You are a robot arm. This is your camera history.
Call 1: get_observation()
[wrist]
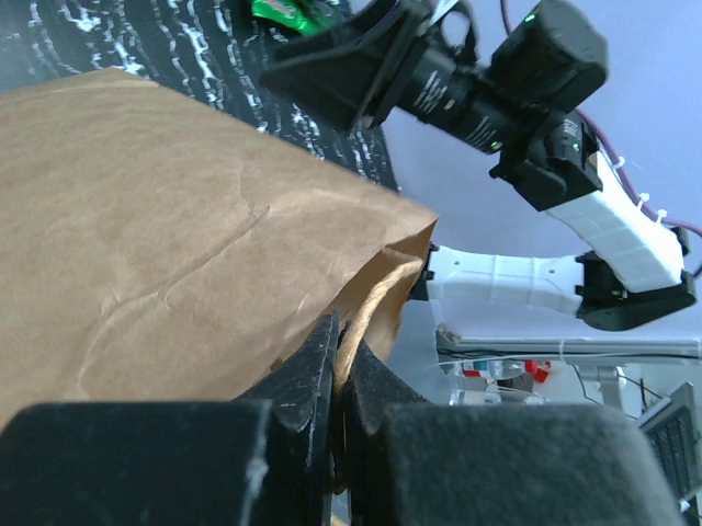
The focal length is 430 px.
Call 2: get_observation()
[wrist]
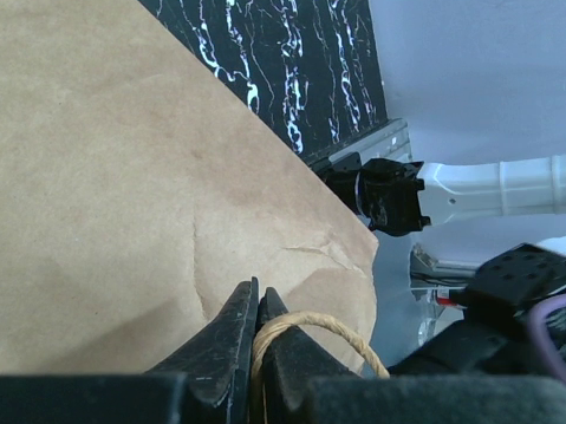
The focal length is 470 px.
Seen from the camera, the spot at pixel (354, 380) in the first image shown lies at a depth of 9 centimeters.
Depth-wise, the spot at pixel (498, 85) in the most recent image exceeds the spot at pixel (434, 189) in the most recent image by 21 centimeters.
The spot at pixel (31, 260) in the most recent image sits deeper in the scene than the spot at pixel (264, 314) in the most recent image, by 4 centimeters.
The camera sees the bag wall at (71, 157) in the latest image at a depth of 17 centimeters.
